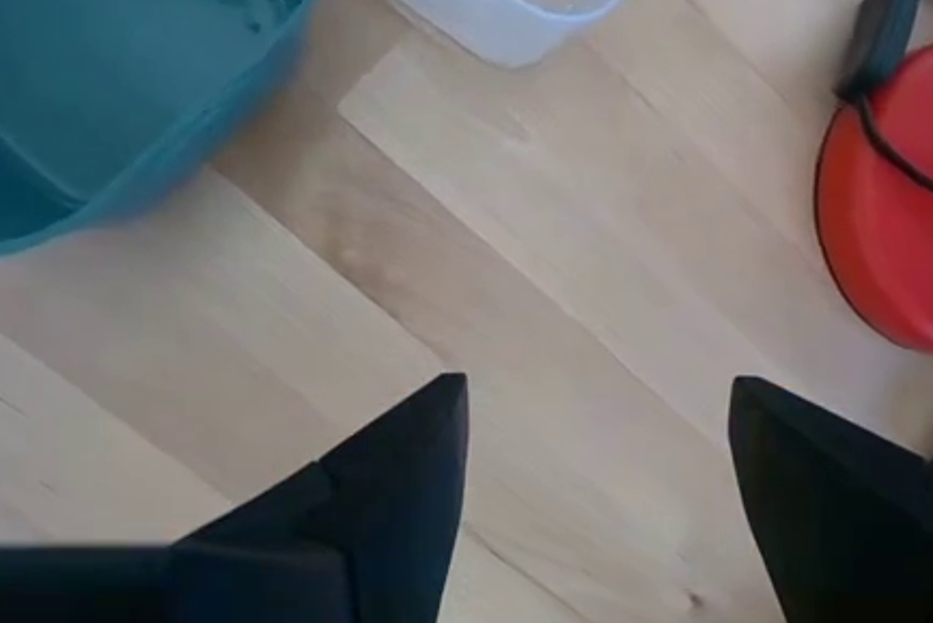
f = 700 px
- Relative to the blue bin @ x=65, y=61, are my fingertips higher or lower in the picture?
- Lower.
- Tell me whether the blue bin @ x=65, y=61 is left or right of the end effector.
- Left.
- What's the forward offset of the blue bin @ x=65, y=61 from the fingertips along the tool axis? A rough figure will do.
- Roughly 7 in.
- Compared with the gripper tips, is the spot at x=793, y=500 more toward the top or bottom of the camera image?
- Bottom.
